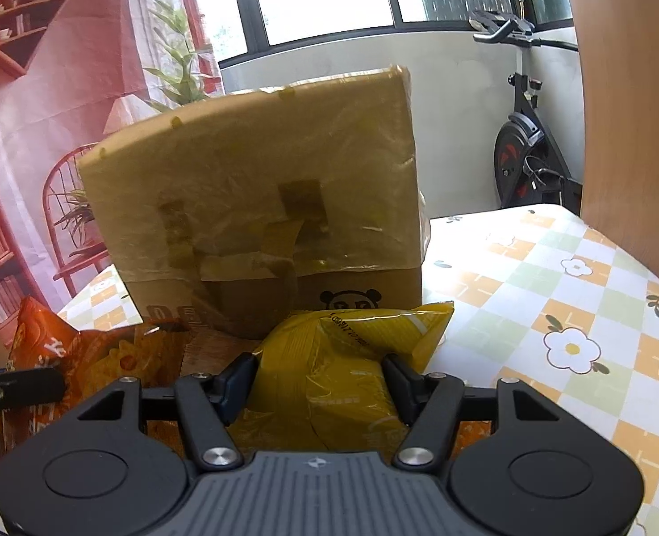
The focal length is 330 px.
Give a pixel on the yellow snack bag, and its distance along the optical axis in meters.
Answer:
[341,366], 0.133 meters

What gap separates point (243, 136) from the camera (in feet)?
0.642

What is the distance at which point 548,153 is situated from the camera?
0.972m

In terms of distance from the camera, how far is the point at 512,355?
237mm

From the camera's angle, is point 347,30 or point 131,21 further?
point 347,30

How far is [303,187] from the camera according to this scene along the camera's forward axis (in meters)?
0.209

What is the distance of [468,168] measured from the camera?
1572 millimetres

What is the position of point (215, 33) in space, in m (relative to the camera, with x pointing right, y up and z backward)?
(-0.608, 1.303, -1.428)

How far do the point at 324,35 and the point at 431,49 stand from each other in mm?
537

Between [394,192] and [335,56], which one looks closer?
[394,192]

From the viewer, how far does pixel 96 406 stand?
0.061 meters

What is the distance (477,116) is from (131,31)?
62.36 inches

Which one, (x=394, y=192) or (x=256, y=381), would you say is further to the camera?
(x=394, y=192)

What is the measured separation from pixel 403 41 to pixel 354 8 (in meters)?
0.345

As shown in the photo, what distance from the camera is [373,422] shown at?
10.9 centimetres

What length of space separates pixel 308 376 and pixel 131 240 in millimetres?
235

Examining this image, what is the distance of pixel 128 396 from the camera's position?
69mm

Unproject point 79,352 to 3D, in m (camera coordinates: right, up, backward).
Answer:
(-0.132, -0.044, -0.136)
